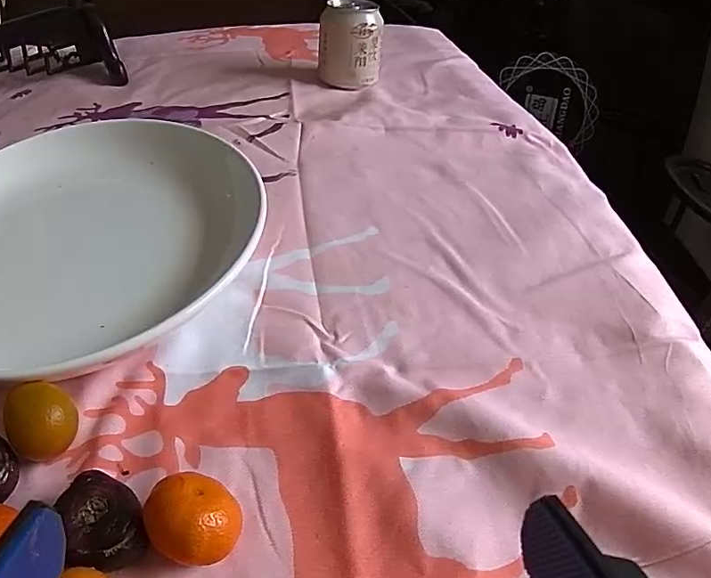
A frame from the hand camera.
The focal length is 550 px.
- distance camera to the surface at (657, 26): 117.2 cm
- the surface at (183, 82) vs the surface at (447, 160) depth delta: 10.7 cm
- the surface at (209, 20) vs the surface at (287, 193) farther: the surface at (209, 20)
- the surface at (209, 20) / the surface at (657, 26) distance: 113.0 cm
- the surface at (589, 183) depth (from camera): 42.9 cm
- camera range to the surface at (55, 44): 53.9 cm
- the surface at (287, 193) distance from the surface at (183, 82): 26.2 cm
